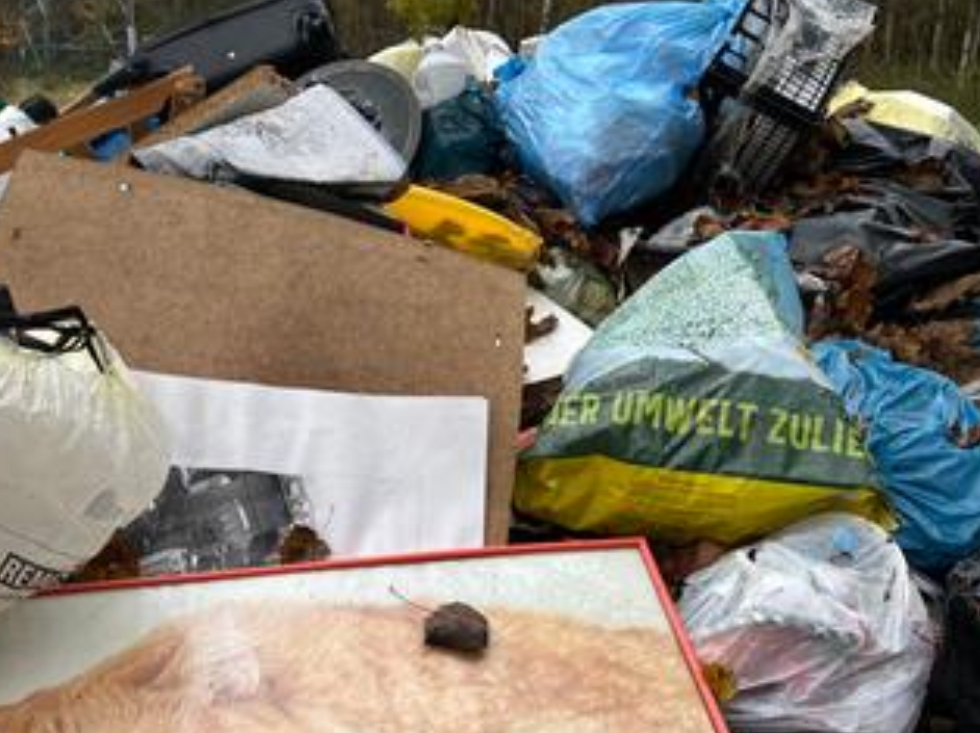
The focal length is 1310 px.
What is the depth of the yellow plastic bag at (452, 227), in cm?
276.0
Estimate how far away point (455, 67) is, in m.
3.875
